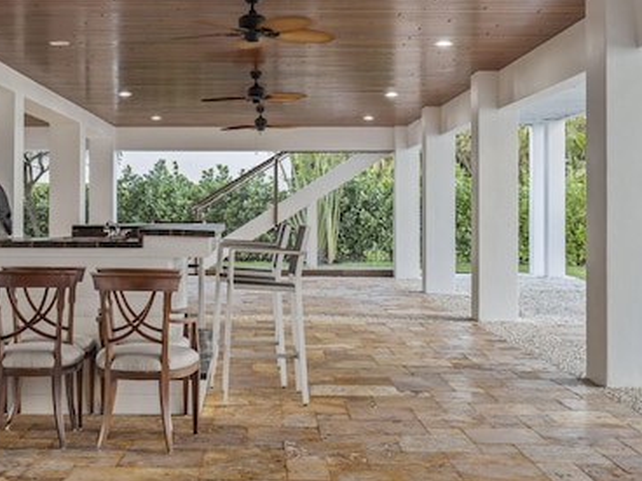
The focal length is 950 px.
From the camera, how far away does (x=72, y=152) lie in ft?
48.4

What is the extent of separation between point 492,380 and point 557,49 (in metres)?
3.22

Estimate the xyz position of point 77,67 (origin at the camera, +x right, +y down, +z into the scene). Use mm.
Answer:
(-2676, -1911, 10253)

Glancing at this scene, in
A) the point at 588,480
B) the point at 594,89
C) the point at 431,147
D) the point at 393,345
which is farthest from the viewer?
the point at 431,147

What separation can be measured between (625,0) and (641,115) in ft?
2.72

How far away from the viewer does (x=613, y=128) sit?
23.1 ft

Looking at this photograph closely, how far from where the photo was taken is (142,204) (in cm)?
1933

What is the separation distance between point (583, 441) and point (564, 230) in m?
13.2

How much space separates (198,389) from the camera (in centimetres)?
523

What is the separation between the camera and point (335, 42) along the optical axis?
8.97 m

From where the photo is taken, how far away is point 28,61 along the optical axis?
9832 mm

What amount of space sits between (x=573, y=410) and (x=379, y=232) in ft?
44.3

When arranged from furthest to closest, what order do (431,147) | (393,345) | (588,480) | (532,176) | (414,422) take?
(532,176), (431,147), (393,345), (414,422), (588,480)

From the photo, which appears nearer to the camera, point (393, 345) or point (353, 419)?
point (353, 419)

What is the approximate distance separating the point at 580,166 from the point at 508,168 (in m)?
13.3

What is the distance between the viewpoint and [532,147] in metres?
18.1

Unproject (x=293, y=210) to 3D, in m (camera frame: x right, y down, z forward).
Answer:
(-0.52, -0.58, 17.97)

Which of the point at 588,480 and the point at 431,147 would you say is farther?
the point at 431,147

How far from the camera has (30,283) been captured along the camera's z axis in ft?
16.4

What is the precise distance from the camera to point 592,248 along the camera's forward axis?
7379 millimetres

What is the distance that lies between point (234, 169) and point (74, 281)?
47.1ft

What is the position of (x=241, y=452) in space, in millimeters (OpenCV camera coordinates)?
(-416, 1108, 4954)

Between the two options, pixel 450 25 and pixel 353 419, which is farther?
pixel 450 25
